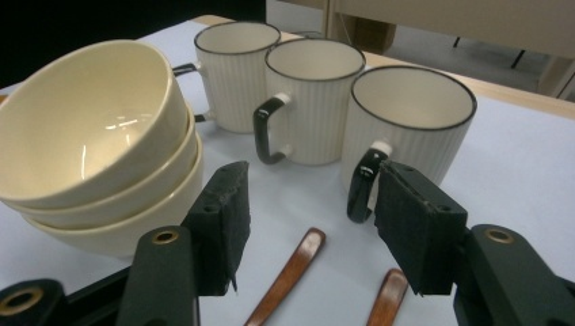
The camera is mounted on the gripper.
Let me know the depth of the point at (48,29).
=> about 88.5 centimeters
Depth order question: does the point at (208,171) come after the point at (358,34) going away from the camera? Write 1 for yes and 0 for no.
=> 0
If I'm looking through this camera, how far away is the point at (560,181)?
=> about 27.6 centimeters
